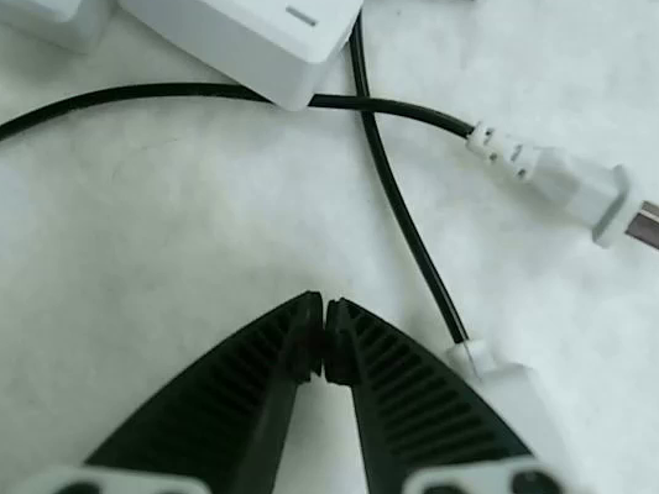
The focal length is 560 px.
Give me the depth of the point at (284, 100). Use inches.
Approx. 5.2 inches
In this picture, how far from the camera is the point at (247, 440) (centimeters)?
Approx. 8.6 centimeters
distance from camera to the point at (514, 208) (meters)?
Approx. 0.138 meters
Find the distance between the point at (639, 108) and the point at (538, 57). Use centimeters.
Approx. 2.9 centimeters
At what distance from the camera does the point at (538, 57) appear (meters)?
Approx. 0.140 meters
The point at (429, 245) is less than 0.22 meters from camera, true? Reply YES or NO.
YES
